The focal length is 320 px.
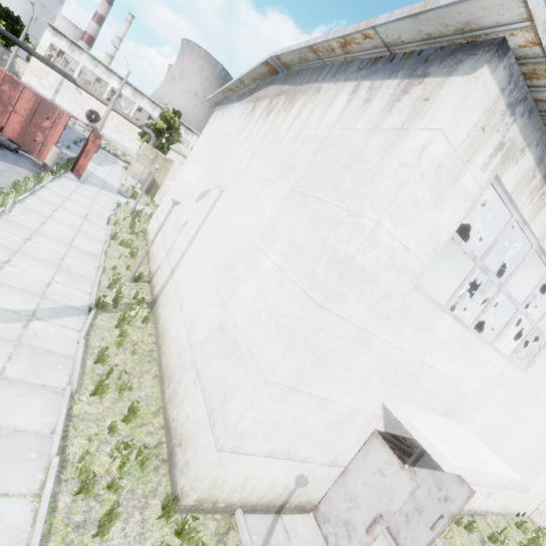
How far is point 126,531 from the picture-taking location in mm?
4318

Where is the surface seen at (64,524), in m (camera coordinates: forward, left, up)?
(4.03, 2.59, -3.14)

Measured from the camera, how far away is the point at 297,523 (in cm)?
601

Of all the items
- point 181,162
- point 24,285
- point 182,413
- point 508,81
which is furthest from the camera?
point 181,162

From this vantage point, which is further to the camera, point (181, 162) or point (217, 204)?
point (181, 162)

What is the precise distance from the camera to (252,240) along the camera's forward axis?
6940mm

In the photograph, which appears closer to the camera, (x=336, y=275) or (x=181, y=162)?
(x=336, y=275)

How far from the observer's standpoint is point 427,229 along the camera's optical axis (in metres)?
4.58

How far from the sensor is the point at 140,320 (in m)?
9.57

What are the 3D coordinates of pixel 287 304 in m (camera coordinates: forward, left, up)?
(4.94, -0.23, -0.50)

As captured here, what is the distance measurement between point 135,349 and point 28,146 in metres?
17.9

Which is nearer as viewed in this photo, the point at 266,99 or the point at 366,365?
the point at 366,365

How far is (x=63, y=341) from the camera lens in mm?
6964

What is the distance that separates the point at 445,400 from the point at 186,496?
5.45 metres

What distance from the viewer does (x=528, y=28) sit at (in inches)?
140

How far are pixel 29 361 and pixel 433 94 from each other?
7989mm

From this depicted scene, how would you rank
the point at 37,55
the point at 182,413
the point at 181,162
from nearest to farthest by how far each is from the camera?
the point at 182,413, the point at 181,162, the point at 37,55

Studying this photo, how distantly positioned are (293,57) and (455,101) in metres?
6.66

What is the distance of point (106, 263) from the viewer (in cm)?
1177

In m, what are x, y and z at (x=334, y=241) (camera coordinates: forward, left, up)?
(4.71, -0.92, 0.46)

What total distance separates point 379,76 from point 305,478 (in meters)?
7.54

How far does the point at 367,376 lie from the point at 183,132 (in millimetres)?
60187

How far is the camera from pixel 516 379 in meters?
7.62
